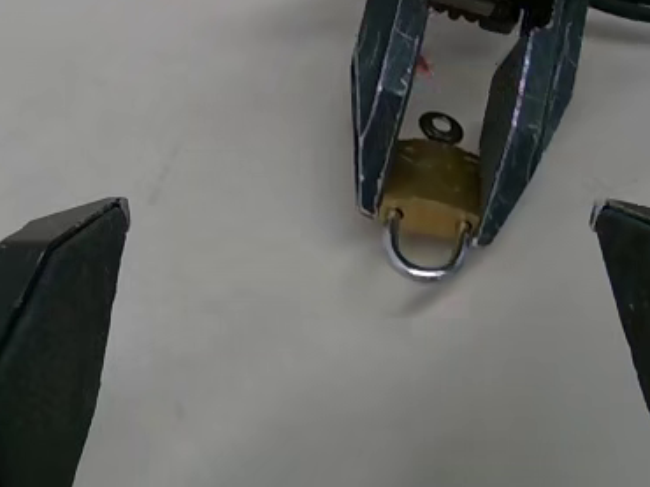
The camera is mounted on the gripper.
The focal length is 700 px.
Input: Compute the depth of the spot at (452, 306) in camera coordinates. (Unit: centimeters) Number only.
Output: 16.4
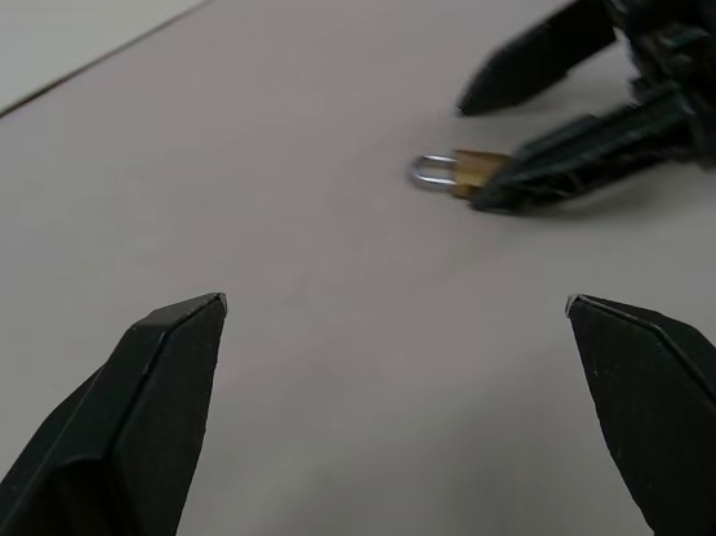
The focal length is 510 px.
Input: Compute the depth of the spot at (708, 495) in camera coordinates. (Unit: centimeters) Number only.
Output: 6.2
